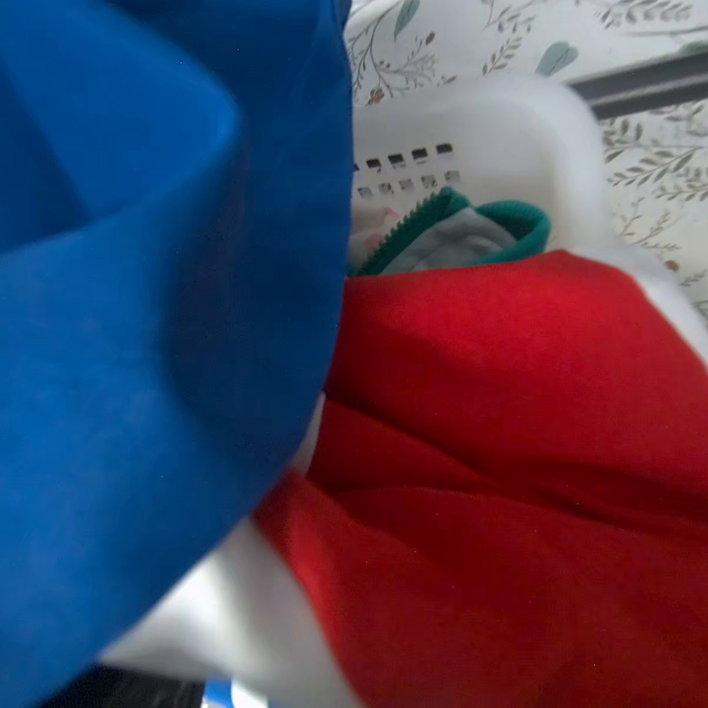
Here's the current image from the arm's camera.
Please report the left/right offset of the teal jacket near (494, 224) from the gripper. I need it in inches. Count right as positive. +1.7
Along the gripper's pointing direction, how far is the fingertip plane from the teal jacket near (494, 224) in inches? 3.2
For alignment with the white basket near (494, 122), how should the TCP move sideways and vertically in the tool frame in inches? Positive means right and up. (+1.7, +3.6)
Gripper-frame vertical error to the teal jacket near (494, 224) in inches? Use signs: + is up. +2.4
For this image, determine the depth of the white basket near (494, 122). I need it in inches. 5.5
